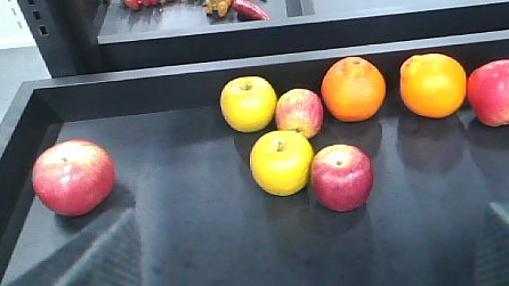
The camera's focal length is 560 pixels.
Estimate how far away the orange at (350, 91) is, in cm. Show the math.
True size ≈ 8.9 cm
Endpoints: (330, 112), (375, 67)
Size in the image = √((375 − 330)² + (112 − 67)²) = 64 px
Depth = focal length × true size ÷ size in the image = 560 × 8.9 ÷ 64 = 77.9 cm
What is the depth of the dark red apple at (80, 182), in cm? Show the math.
True size ≈ 9.0 cm
Endpoints: (46, 149), (100, 202)
Size in the image = √((100 − 46)² + (202 − 149)²) = 76 px
Depth = focal length × true size ÷ size in the image = 560 × 9.0 ÷ 76 = 66.3 cm
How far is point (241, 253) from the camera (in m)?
0.648
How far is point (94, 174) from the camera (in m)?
0.674
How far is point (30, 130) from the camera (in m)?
0.780
